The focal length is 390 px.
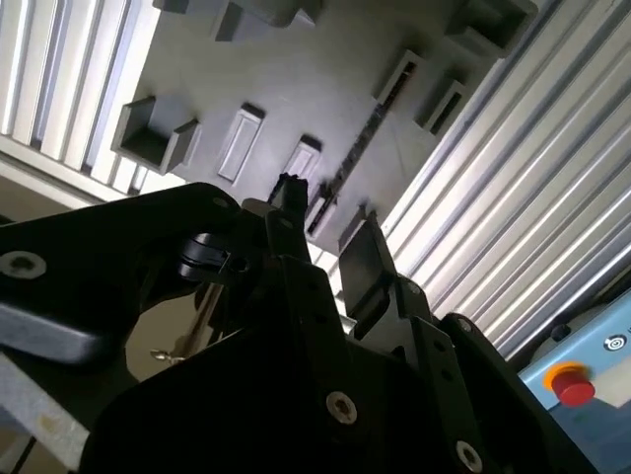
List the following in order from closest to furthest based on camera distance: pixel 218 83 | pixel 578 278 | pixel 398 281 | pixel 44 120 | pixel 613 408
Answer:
pixel 398 281 → pixel 218 83 → pixel 44 120 → pixel 578 278 → pixel 613 408

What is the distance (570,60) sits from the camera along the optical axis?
0.259 m

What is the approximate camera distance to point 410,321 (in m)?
0.097

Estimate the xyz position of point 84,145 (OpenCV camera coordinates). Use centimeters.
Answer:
(-17.9, -7.0, 30.0)

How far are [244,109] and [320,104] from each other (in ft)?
0.175

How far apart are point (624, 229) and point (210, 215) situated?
0.352 meters

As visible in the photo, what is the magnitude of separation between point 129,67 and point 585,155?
1.107 feet

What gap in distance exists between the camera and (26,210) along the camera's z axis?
330 millimetres

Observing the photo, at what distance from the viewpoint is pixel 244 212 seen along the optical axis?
11.0 cm

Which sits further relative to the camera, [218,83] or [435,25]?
[218,83]

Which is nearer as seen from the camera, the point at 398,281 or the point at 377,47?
the point at 398,281

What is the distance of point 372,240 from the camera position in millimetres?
140

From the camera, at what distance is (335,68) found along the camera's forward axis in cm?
26.0

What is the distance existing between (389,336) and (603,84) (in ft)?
0.900

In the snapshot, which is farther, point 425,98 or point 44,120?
point 44,120

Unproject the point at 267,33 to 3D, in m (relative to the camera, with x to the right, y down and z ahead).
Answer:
(-0.030, -0.132, 0.253)

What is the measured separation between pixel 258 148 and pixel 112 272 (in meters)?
0.226

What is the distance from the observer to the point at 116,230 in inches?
3.22

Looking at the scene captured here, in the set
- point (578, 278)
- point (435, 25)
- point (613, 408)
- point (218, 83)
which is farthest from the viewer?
point (613, 408)

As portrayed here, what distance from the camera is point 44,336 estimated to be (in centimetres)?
6.1

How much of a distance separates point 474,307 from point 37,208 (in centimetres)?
39.3

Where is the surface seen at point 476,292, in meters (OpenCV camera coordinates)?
(0.146, 0.051, 0.348)

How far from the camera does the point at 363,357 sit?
0.276 ft
